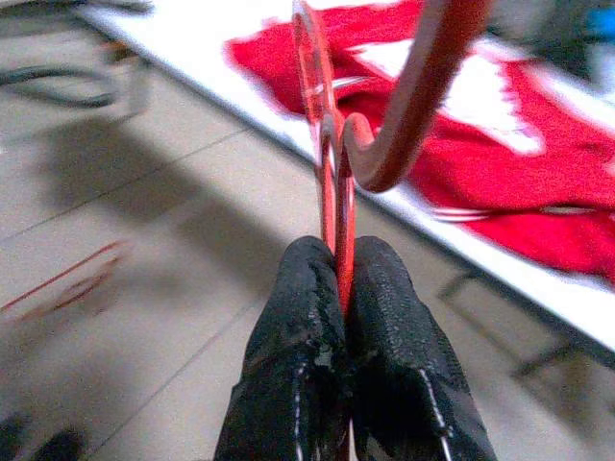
What's the range from the camera to point (199, 77)? Use cm.
36.1 centimetres

depth of point (72, 342)
Use cm.
85.5 centimetres

Range to point (107, 21)? Use cm.
38.3 centimetres

How far away from the viewer does point (442, 142) sit? Use cm.
34.7 centimetres

Distance from camera to point (459, 217): does it exceed 20 centimetres? Yes or no?
Yes

Find the distance between point (559, 223) and the camera. Use cm.
33.8 centimetres

At what distance from the camera does point (412, 190) appear? Use cm.
32.3 centimetres

